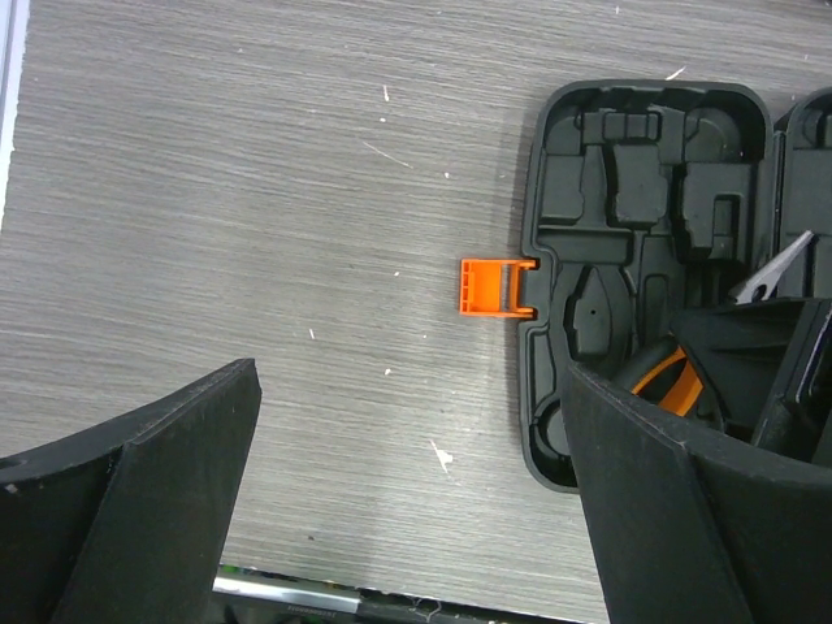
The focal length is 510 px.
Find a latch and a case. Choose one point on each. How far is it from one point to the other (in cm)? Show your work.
Latch: at (494, 286), depth: about 32.7 cm
Case: at (624, 195), depth: about 31.0 cm
Difference across the image: about 9.4 cm
Depth difference = 32.7 - 31.0 = 1.7 cm
Total distance = sqrt(difference across the image^2 + depth difference^2) = sqrt(9.4^2 + 1.7^2) = 9.6 cm
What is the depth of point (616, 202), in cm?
31.0
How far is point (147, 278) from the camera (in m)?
0.341
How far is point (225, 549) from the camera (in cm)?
34.7
